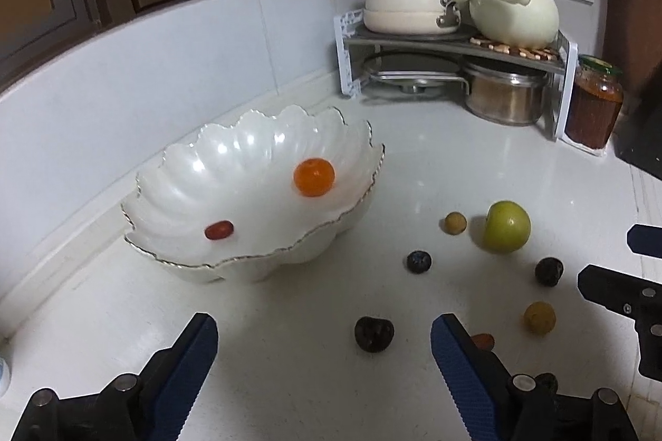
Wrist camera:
If a banner gradually covered the image from the bottom up, which of the dark wrinkled fruit located at column 373, row 333 or the small orange fruit located at column 314, row 175 would be hidden first?
Answer: the dark wrinkled fruit
To crop the small orange fruit located at column 314, row 175 out of the photo while keeping the dark wrinkled fruit located at column 373, row 333, which edge should you trim from: top or bottom?
Answer: top
